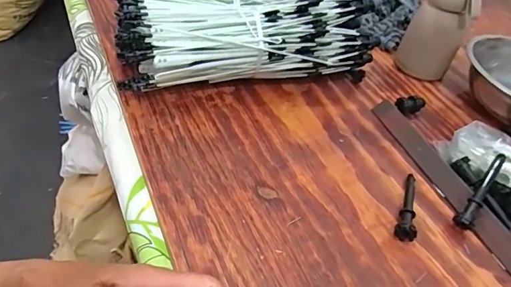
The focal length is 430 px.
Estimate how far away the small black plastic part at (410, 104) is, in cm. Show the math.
Edge pixels: (395, 106), (425, 101)
Physical size ≈ 4.2 cm
Size in the image = √((425 - 395)² + (106 - 101)²) = 30 px
Depth = focal length × physical size / size in the image = 430 × 4.2 / 30 = 60.2 cm
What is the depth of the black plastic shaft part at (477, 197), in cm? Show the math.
Edge pixels: (505, 156), (457, 226)
Physical size ≈ 9.0 cm
Size in the image = √((505 - 457)² + (226 - 156)²) = 85 px
Depth = focal length × physical size / size in the image = 430 × 9.0 / 85 = 45.5 cm
